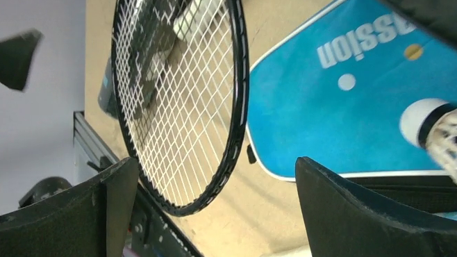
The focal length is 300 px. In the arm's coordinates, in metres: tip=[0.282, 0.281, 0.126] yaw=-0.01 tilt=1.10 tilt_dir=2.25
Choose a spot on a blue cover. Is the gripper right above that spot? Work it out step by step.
Blue cover: at (358, 64)
Going straight down, the gripper lands at: (325, 140)
Error right in the image ≈ 0.020 m
Error up in the image ≈ 0.051 m
Image right, in the arm's axes = (cos(yaw), sin(yaw)) = (cos(-0.01), sin(-0.01)) = (1.000, -0.010)
Image up, in the arm's axes = (-sin(yaw), cos(yaw)) = (0.010, 1.000)
Move = error right · image right + error up · image up = 0.020 · (1.000, -0.010) + 0.051 · (0.010, 1.000) = (0.021, 0.051) m
Target = tip + move = (0.282, 0.281) + (0.021, 0.051) = (0.303, 0.332) m
Length of the move = √(0.021² + 0.051²) = 0.055 m
Lined up (within 0.02 m)? 0.055 ≥ 0.02, so no
